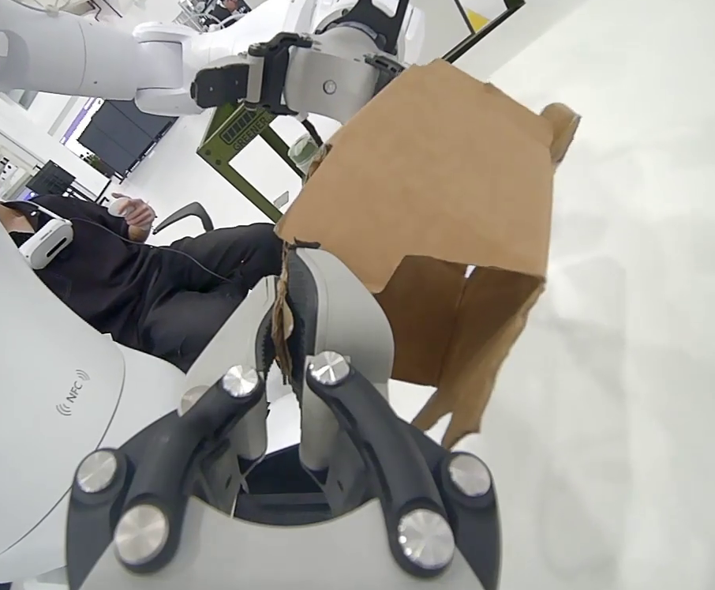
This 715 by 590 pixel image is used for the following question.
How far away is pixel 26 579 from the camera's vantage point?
275 mm

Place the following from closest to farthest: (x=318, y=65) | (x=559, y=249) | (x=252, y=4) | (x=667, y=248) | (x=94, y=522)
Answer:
1. (x=94, y=522)
2. (x=318, y=65)
3. (x=667, y=248)
4. (x=559, y=249)
5. (x=252, y=4)

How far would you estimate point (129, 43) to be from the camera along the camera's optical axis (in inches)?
15.26

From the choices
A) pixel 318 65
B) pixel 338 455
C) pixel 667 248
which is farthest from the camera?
pixel 667 248

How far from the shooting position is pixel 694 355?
0.26 metres

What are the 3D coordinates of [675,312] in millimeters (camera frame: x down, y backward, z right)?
(12, -276, 211)

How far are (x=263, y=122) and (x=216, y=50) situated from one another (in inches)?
8.94

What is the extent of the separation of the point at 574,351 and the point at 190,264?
0.90 m

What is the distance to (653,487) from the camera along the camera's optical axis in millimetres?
240

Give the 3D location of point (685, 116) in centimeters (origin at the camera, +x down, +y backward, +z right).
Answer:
(-14.8, -33.4, 27.4)

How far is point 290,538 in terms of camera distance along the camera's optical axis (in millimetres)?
60

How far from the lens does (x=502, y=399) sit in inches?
12.57

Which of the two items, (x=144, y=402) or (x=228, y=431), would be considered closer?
(x=228, y=431)

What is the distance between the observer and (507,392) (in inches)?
12.61

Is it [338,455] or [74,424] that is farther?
[74,424]

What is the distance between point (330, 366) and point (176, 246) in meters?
1.05

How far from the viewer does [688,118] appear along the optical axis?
332 mm

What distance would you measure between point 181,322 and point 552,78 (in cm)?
83.6

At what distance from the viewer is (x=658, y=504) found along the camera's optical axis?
0.23 meters

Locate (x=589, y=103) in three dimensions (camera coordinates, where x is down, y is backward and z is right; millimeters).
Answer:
(-193, -404, 234)

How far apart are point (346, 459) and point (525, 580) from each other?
0.818 feet

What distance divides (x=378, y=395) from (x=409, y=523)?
26 mm
